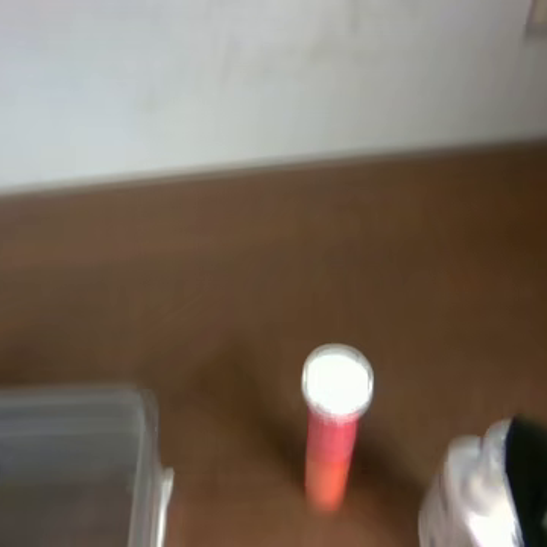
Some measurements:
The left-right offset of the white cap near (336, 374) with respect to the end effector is 5.2 cm right.
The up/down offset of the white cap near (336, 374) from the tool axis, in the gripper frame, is 7.6 cm down.
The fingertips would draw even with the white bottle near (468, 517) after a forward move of 9.0 cm.
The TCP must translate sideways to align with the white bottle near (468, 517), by 11.2 cm right.
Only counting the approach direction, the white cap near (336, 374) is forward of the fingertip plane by 12.9 cm.
